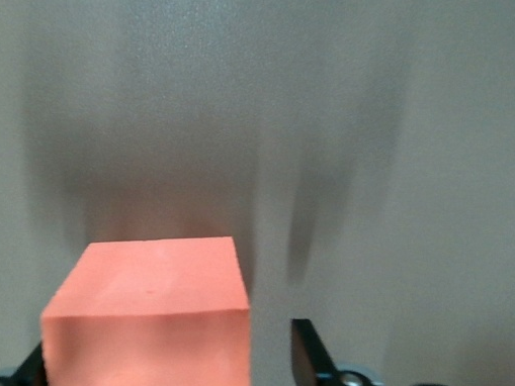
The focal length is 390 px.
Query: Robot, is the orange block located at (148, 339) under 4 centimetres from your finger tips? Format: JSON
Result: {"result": false}
